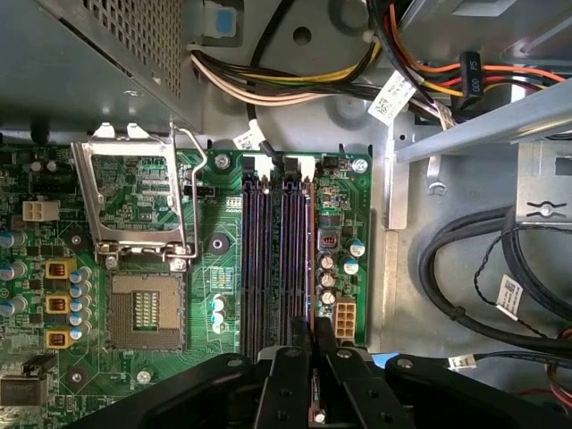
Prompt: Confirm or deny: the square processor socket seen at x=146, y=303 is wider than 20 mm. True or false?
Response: true

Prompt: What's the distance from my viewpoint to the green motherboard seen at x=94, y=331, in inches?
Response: 7.4 in

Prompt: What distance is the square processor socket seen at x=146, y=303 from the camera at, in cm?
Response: 18.8 cm

